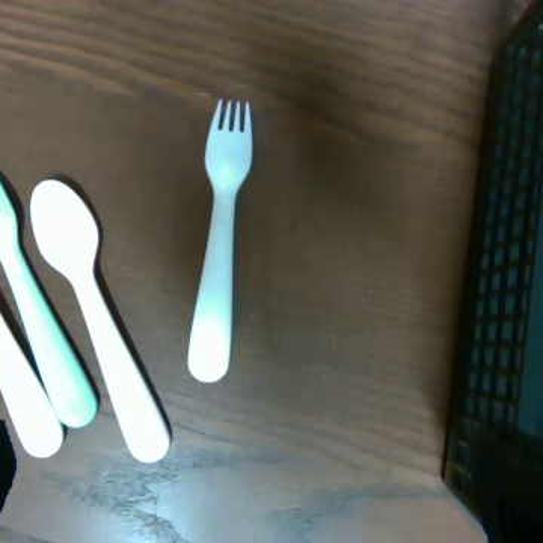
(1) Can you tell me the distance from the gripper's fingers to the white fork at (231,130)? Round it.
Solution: Roughly 22 centimeters
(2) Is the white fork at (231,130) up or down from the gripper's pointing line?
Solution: Up
